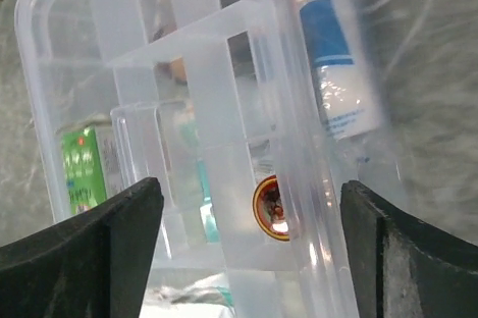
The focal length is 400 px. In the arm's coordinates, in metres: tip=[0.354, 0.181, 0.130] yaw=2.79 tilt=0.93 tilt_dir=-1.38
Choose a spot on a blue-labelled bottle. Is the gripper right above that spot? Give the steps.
Blue-labelled bottle: at (335, 59)
Spot straight below the gripper: (363, 148)
Offset right in the image ≈ 0.002 m
Offset up in the image ≈ 0.049 m
Image right, in the arm's axes = (cos(yaw), sin(yaw)) = (cos(2.79), sin(2.79)) = (-0.939, 0.344)
Image up, in the arm's axes = (-sin(yaw), cos(yaw)) = (-0.344, -0.939)
Move = offset right × image right + offset up × image up = 0.002 × (-0.939, 0.344) + 0.049 × (-0.344, -0.939) = (-0.019, -0.045) m
Goal = tip + move = (0.354, 0.181) + (-0.019, -0.045) = (0.335, 0.136) m
Length of the move = √((-0.019)² + (-0.045)²) = 0.049 m
Lined up (within 0.02 m)? 0.049 ≥ 0.02, so no
